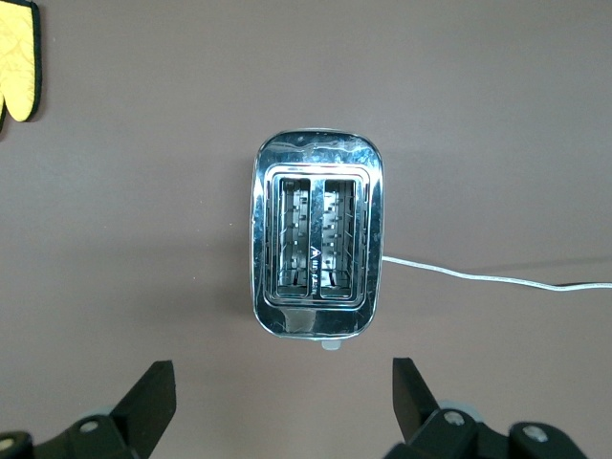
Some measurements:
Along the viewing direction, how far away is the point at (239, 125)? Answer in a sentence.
Measured from the camera, the point at (239, 125) is 59.5 cm away.

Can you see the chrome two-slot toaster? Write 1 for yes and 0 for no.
1

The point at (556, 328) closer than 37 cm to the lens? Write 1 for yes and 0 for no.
0

